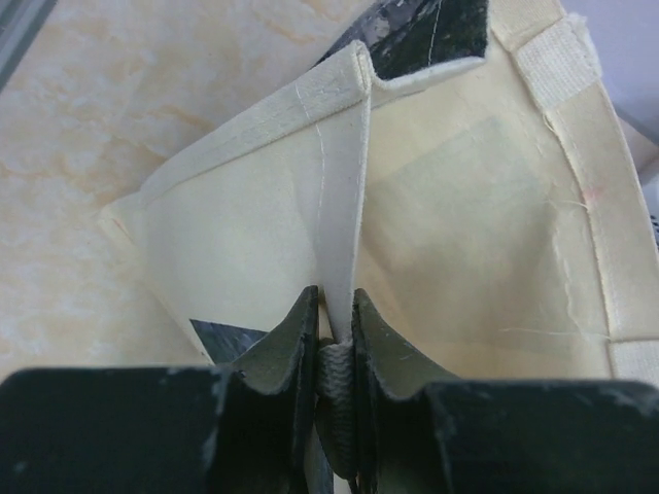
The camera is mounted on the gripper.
- sensor-to-spot at pixel x=155, y=160 distance: 40 centimeters
- sensor-to-spot at pixel x=388, y=344 distance: 10 centimeters
- sensor-to-spot at pixel x=283, y=458 distance: 6 centimeters
- sensor-to-spot at pixel x=280, y=466 distance: 6 centimeters
- sensor-to-spot at pixel x=63, y=70 distance: 37 centimeters
- sensor-to-spot at pixel x=264, y=79 distance: 44 centimeters
- 3D dist the spot at pixel x=59, y=114 to the spot at pixel x=63, y=70: 4 centimeters
- the spot at pixel x=59, y=114 depth estimate: 37 centimeters
